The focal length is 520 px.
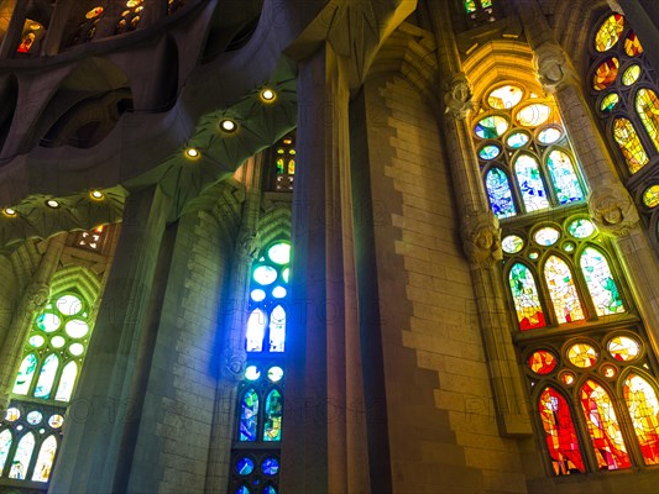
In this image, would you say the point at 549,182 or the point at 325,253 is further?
the point at 549,182

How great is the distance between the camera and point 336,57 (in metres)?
8.15

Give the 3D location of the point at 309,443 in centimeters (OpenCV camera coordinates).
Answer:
(-19, 194, 508)

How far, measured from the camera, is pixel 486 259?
897 centimetres

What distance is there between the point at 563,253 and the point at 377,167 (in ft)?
13.3

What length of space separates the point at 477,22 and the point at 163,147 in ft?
26.3

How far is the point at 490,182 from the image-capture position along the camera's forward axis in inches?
450

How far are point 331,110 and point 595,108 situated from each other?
603 cm

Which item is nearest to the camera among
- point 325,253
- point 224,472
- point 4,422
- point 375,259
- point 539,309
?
point 325,253

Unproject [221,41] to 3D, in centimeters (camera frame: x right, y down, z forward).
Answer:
(-250, -478, 1203)

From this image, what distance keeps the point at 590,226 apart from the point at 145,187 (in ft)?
29.9

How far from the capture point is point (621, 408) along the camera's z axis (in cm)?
833

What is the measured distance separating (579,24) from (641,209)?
452 centimetres

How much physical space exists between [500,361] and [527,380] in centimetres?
149

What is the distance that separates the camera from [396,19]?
8.35 meters

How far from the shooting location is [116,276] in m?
9.71

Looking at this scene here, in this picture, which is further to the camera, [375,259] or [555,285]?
[555,285]

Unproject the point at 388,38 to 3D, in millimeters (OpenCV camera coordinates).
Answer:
(1245, -4367, 10792)

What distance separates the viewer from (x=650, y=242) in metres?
8.46

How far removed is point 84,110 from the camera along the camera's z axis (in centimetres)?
1384

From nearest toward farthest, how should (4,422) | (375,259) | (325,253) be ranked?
(325,253) → (375,259) → (4,422)

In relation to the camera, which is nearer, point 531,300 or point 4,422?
point 531,300

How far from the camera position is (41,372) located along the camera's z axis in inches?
615
